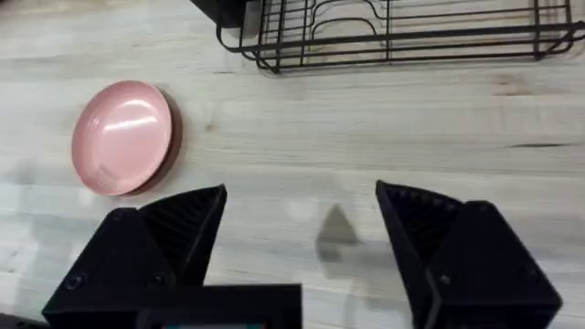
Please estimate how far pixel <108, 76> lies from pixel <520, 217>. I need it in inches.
24.2 inches

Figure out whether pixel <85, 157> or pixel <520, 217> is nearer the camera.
pixel <520, 217>

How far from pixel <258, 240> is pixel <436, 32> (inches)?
12.9 inches

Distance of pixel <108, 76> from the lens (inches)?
21.6 inches

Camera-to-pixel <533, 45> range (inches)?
15.2 inches

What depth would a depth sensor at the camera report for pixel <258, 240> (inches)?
16.8 inches

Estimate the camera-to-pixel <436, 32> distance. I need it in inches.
14.9 inches

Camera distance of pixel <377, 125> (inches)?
16.4 inches

